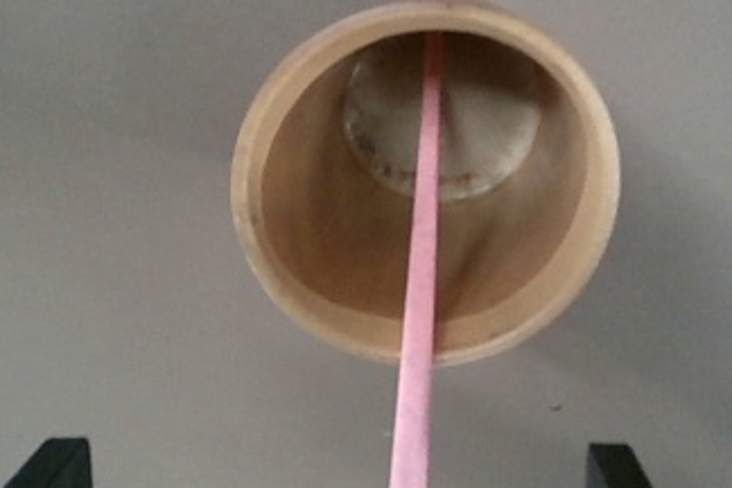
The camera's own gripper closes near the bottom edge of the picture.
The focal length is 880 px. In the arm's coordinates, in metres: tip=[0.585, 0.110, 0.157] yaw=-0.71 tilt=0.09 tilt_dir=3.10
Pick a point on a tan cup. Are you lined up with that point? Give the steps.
Tan cup: at (317, 274)
Going straight down, the gripper lands at: (400, 237)
Offset right in the image ≈ -0.013 m
Offset up in the image ≈ 0.022 m, after correcting for the viewing angle (in raw pixels, the point is below the landing spot)
Image right, in the arm's axes = (cos(yaw), sin(yaw)) = (cos(-0.71), sin(-0.71)) = (0.758, -0.652)
Image up, in the arm's axes = (-sin(yaw), cos(yaw)) = (0.652, 0.758)
Move = offset right × image right + offset up × image up = -0.013 × (0.758, -0.652) + 0.022 × (0.652, 0.758) = (0.004, 0.025) m
New position = tip + move = (0.585, 0.110) + (0.004, 0.025) = (0.589, 0.135) m
Length of the move = √(0.004² + 0.025²) = 0.025 m
Lined up (within 0.02 m)? 0.025 ≥ 0.02, so no
